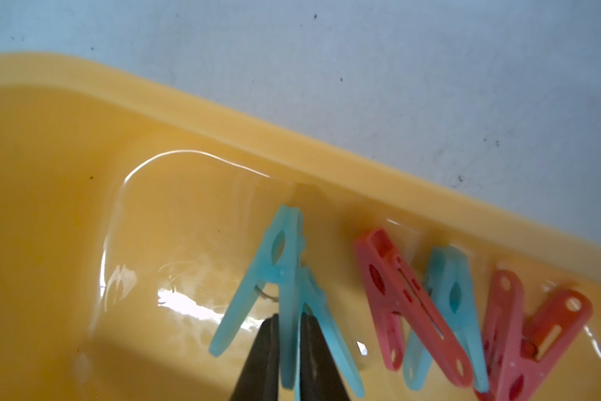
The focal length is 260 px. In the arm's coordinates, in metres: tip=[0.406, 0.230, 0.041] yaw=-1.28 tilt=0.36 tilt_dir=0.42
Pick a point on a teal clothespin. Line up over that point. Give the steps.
Teal clothespin: pixel (280, 256)
Going straight down, the gripper lands at: (293, 332)
Error right in the image ≈ -0.006 m
Error up in the image ≈ 0.023 m
Image right, in the arm's axes = (cos(yaw), sin(yaw)) = (cos(-1.28), sin(-1.28)) = (0.287, -0.958)
Image up, in the arm's axes = (-sin(yaw), cos(yaw)) = (0.958, 0.287)
Move = error right × image right + error up × image up = -0.006 × (0.287, -0.958) + 0.023 × (0.958, 0.287) = (0.020, 0.012) m
New position = tip + move = (0.406, 0.230) + (0.020, 0.012) = (0.426, 0.242) m
Distance to move = √(0.020² + 0.012²) = 0.023 m
Lined up before the move (within 0.02 m)? 0.023 ≥ 0.02, so no
